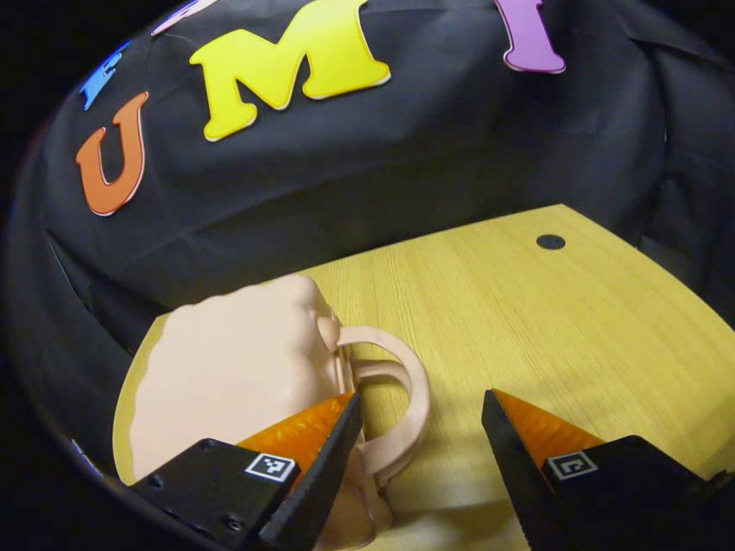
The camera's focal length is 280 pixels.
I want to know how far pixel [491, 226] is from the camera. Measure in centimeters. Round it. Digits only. 53
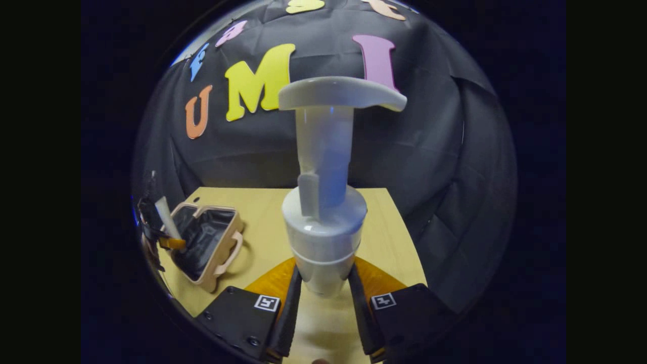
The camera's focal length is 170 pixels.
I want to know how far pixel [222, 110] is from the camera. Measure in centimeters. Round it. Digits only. 55
